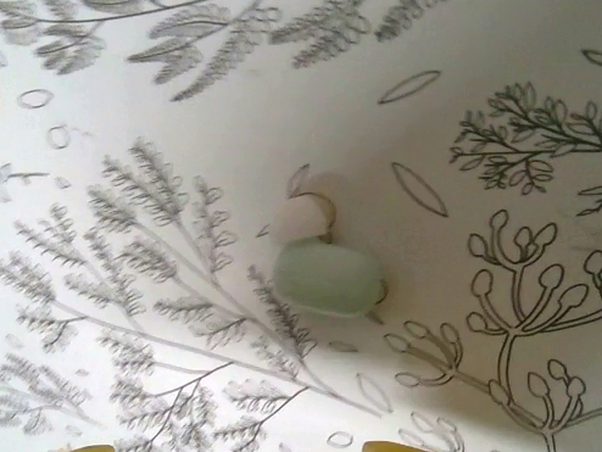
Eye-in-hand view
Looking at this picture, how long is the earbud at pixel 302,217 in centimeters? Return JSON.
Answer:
{"estimate_cm": 1.4}
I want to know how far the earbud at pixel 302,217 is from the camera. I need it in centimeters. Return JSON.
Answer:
{"estimate_cm": 10.1}
